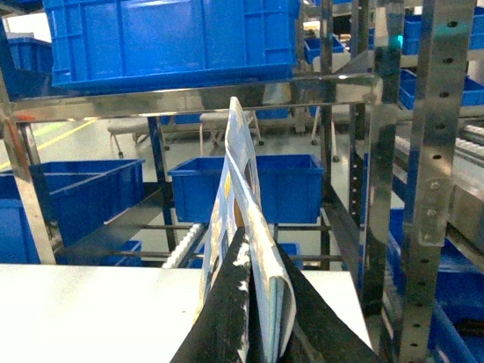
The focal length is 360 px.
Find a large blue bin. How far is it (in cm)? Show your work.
Position in the image: (175, 20)
Edge pixels: (52, 42), (298, 13)
Apparent size = sqrt((298 - 52)^2 + (42 - 13)^2) = 248 px
True size: about 40.4 cm
Depth = focal length * true size / apparent size = 360 * 40.4 / 248 = 58.6 cm
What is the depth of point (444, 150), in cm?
55.2
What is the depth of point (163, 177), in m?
1.428
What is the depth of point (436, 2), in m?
0.487
